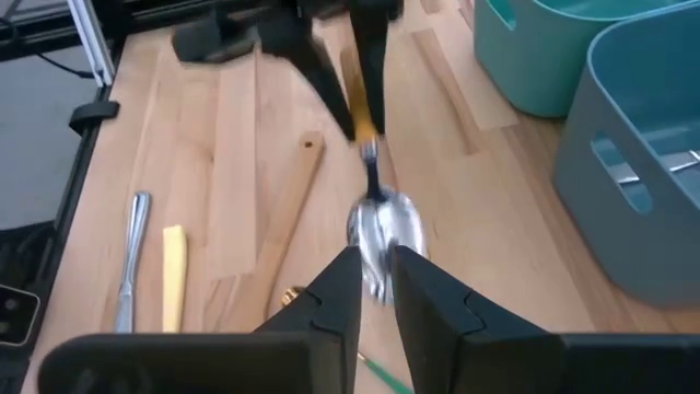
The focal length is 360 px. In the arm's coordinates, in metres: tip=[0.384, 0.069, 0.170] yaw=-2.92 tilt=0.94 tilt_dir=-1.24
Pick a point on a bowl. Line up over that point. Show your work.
Bowl: pixel (382, 232)
Going straight down, the gripper lands at: (396, 355)
Error right in the image ~ -0.002 m
Error up in the image ~ 0.042 m
Image right, in the arm's axes = (cos(yaw), sin(yaw)) = (cos(-2.92), sin(-2.92)) = (-0.976, -0.220)
Image up, in the arm's axes = (-sin(yaw), cos(yaw)) = (0.220, -0.976)
Move = error right * image right + error up * image up = -0.002 * (-0.976, -0.220) + 0.042 * (0.220, -0.976) = (0.011, -0.041) m
New position = tip + move = (0.384, 0.069) + (0.011, -0.041) = (0.395, 0.028) m
Distance to move = sqrt(0.011**2 + (-0.041)**2) = 0.042 m
Lined up to begin with (within 0.02 m)? 0.042 >= 0.02, so no
